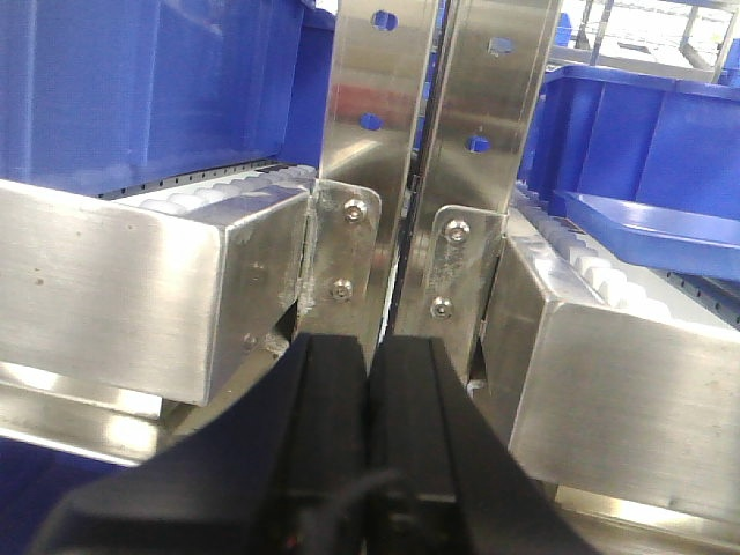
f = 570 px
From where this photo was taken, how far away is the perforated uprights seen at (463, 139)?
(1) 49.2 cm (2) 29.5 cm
2
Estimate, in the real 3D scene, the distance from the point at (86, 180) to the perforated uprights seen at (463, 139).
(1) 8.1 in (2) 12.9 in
1
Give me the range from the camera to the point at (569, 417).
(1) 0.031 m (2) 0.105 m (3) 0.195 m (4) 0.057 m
3
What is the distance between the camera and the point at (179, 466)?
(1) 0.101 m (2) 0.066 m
2
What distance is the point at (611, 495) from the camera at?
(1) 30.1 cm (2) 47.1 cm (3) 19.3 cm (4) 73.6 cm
3
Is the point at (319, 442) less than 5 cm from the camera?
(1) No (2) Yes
1
